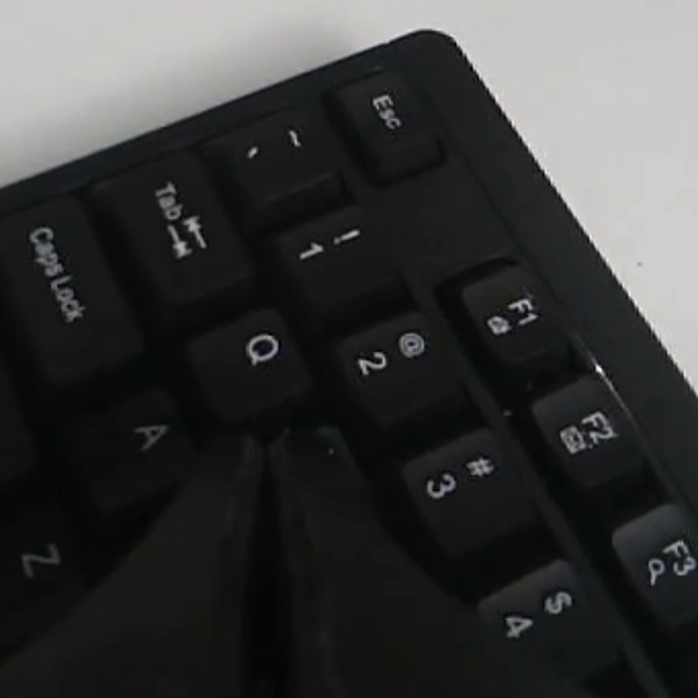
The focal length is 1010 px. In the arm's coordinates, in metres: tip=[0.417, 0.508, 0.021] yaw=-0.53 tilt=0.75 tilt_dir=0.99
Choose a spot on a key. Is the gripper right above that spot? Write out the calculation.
Key: at (152, 437)
Spot straight below the gripper: (247, 584)
Offset right in the image ~ -0.014 m
Offset up in the image ~ 0.016 m
Image right, in the arm's axes = (cos(yaw), sin(yaw)) = (cos(-0.53), sin(-0.53)) = (0.863, -0.506)
Image up, in the arm's axes = (-sin(yaw), cos(yaw)) = (0.506, 0.863)
Move = offset right * image right + offset up * image up = -0.014 * (0.863, -0.506) + 0.016 * (0.506, 0.863) = (-0.004, 0.021) m
Goal = tip + move = (0.417, 0.508) + (-0.004, 0.021) = (0.413, 0.529) m
Distance to move = sqrt((-0.004)**2 + 0.021**2) = 0.021 m
Lined up (within 0.02 m)? 0.021 >= 0.02, so no
